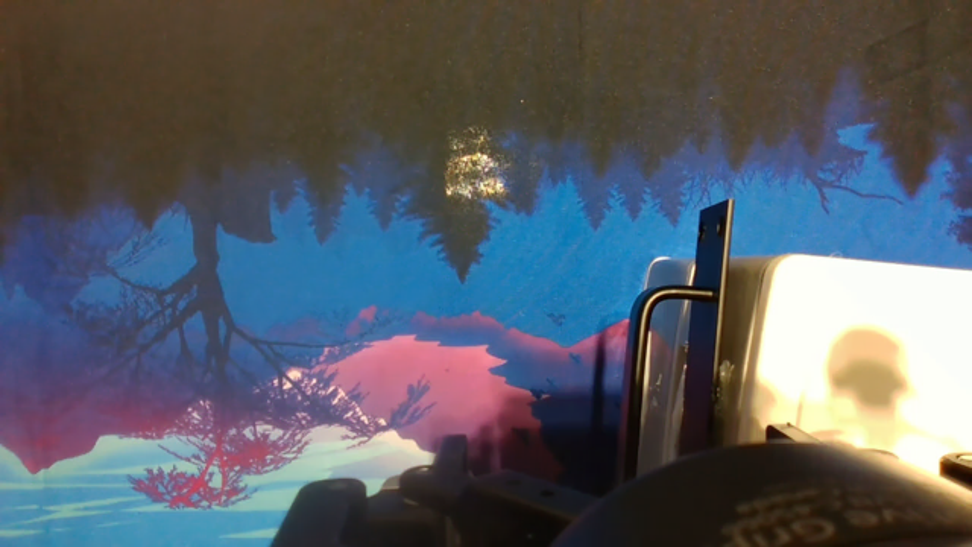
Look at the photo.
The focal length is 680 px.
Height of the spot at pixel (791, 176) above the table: 0 centimetres
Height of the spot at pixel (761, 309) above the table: 19 centimetres
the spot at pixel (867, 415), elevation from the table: 20 centimetres
